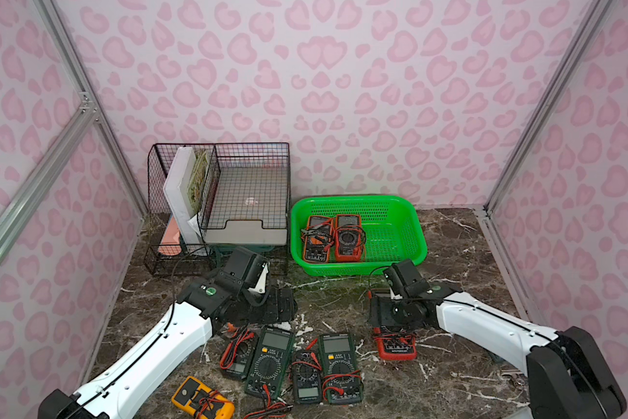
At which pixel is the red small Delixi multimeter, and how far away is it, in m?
(348, 228), 1.096 m
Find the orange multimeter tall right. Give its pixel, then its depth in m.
(318, 233), 1.098 m
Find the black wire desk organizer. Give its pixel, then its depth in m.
(198, 196), 1.000 m
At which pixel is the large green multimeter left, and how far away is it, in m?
(270, 364), 0.870 m
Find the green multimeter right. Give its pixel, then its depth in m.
(342, 382), 0.832 m
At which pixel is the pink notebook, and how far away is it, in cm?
(172, 244), 104.8 cm
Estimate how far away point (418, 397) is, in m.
0.843
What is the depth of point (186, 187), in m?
0.964
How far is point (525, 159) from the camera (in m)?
1.077
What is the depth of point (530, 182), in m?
1.077
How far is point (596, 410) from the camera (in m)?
0.423
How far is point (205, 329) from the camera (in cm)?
52.6
